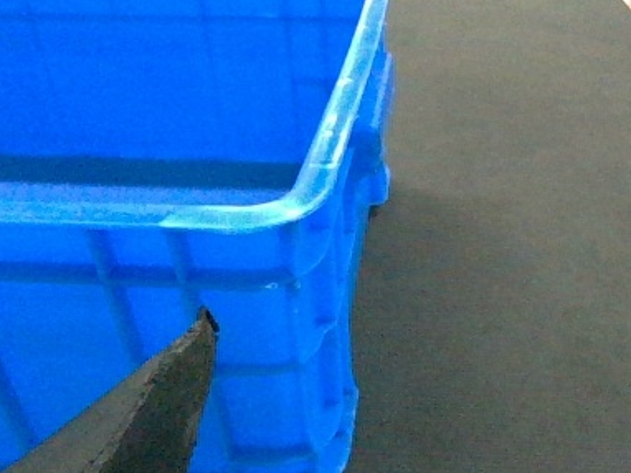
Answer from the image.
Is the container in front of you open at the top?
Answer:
Yes, its top is open and you can see inside.
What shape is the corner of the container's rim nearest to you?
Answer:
Rounded
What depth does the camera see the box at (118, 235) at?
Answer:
approx. 9.5 inches
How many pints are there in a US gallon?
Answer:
There are 8 pints in a US gallon.
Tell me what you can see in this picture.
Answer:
A blue plastic container with a rounded rim and ribbed sides stands on a plain grey-brown surface, with a dark, blurry shape poking in at the lower left.
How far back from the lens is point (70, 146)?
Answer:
approx. 23.8 inches
